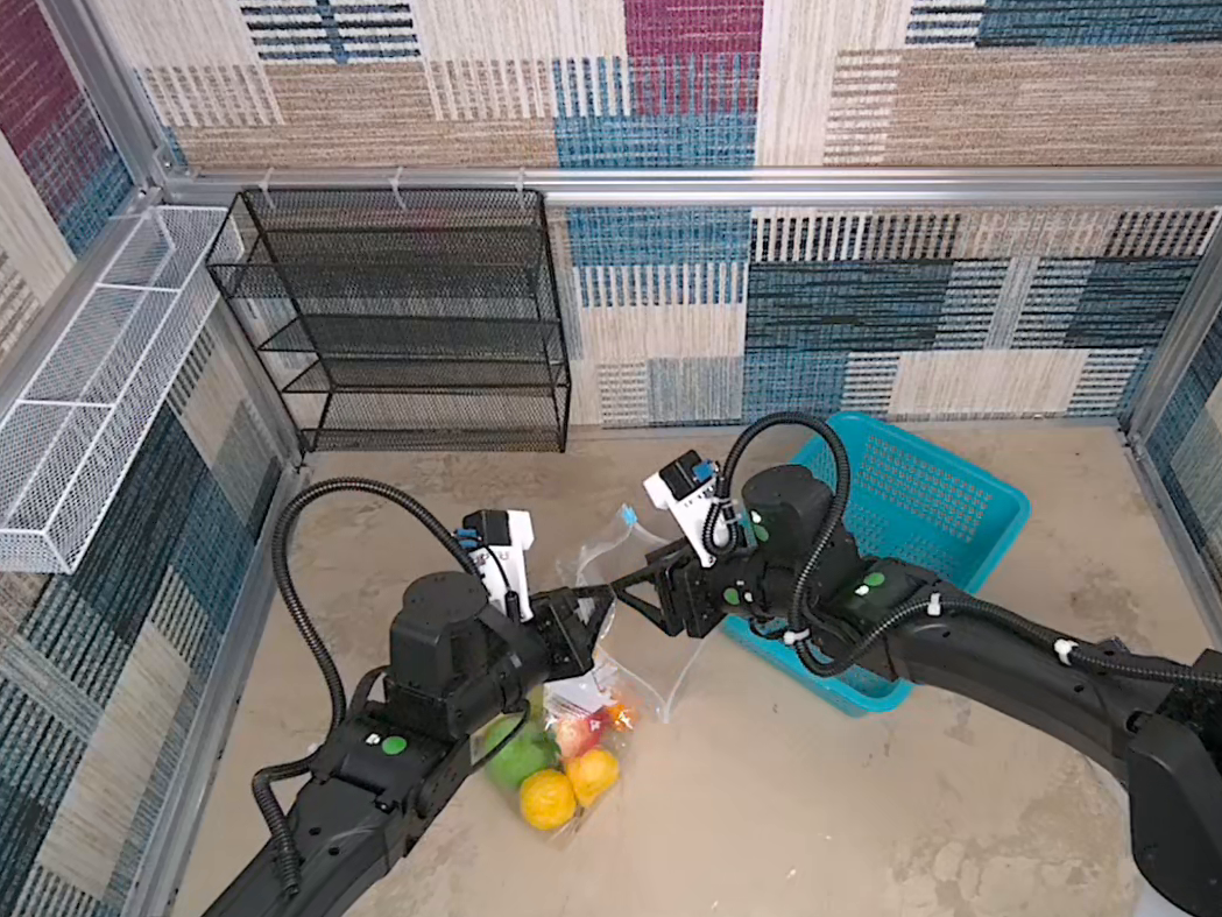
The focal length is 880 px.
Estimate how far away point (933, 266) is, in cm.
108.1
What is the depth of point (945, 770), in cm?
92.6
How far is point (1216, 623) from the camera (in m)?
1.085
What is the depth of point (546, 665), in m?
0.686
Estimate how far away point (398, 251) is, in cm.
104.4
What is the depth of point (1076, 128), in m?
0.940
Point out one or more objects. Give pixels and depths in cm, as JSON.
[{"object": "yellow toy pear", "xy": [548, 795], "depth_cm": 85.2}, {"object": "yellow toy lemon", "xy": [594, 774], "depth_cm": 87.7}, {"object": "black wire mesh shelf", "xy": [386, 319], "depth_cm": 112.2}]
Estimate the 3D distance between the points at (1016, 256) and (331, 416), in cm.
87.9
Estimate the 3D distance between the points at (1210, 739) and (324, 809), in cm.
53.6
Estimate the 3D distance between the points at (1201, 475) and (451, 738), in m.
0.999
